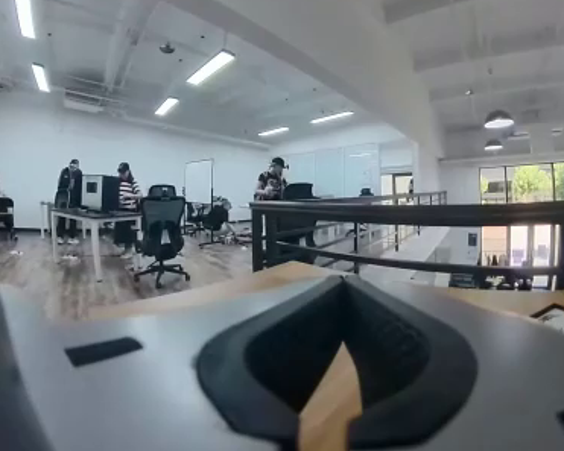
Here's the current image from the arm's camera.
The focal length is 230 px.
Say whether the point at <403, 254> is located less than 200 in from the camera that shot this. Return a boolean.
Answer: true
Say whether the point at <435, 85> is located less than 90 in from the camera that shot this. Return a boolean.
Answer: false
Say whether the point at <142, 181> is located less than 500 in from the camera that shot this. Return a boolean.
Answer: true
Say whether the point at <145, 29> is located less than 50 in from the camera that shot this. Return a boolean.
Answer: false
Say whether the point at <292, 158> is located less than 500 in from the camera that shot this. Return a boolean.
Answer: true
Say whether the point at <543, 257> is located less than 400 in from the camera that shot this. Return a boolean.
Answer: true
